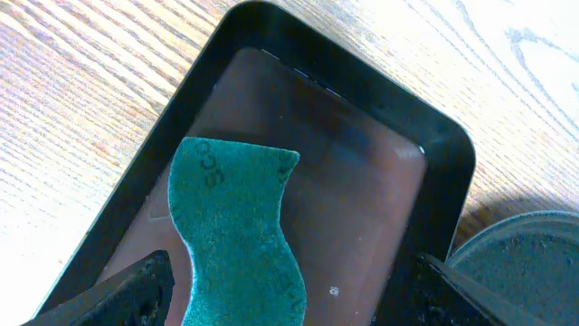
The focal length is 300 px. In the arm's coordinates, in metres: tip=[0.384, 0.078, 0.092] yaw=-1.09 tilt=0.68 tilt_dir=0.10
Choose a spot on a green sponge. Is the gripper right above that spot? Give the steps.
Green sponge: at (237, 225)
Where the gripper would land: (251, 245)
Gap right in the image ≈ -0.008 m
Gap up in the image ≈ 0.010 m
Image right, in the arm's axes = (cos(yaw), sin(yaw)) = (cos(-1.09), sin(-1.09)) = (0.462, -0.887)
Image up, in the arm's axes = (-sin(yaw), cos(yaw)) = (0.887, 0.462)
Move = gap right × image right + gap up × image up = -0.008 × (0.462, -0.887) + 0.010 × (0.887, 0.462) = (0.005, 0.012) m
Goal = tip + move = (0.384, 0.078) + (0.005, 0.012) = (0.389, 0.090) m
Length of the move = √(0.005² + 0.012²) = 0.013 m
Lined up (within 0.02 m)? 0.013 < 0.02, so yes
